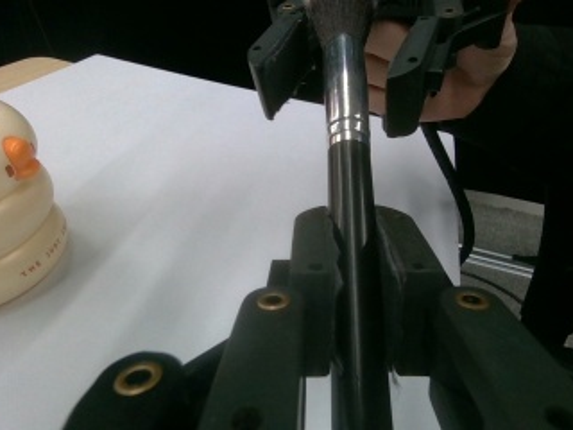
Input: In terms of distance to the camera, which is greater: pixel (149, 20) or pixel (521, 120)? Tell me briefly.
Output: Seen from the camera, of pixel (149, 20) and pixel (521, 120) the further one is pixel (149, 20).
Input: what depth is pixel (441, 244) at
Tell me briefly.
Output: The camera is separated from pixel (441, 244) by 31.8 centimeters.
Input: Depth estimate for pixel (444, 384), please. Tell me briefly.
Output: Pixel (444, 384) sits 6.5 centimeters from the camera.
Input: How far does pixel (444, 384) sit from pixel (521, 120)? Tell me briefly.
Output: The Euclidean distance from pixel (521, 120) to pixel (444, 384) measures 26.9 centimeters.
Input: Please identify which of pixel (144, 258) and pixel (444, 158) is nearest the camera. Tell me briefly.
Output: Of pixel (144, 258) and pixel (444, 158), nearest the camera position is pixel (144, 258).
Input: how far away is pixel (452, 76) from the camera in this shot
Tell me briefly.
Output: From the lens, pixel (452, 76) is about 24.5 centimeters away.
